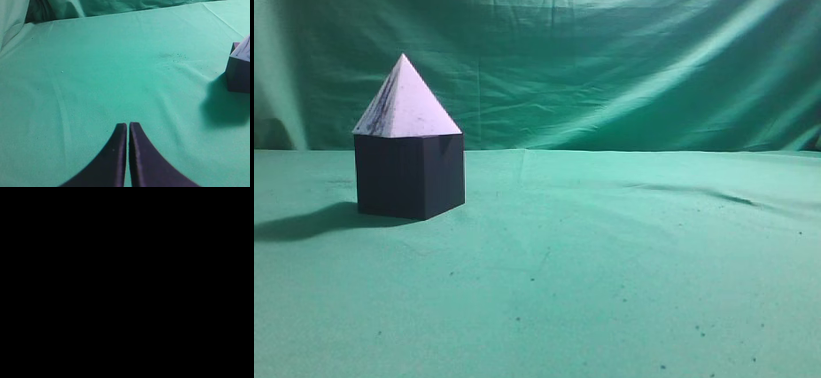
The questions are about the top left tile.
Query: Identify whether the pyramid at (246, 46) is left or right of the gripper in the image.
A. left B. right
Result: B
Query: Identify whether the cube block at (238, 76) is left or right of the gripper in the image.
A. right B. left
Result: A
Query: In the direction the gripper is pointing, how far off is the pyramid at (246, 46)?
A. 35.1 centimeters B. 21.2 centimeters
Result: B
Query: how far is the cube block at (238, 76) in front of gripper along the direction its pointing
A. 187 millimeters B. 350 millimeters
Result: A
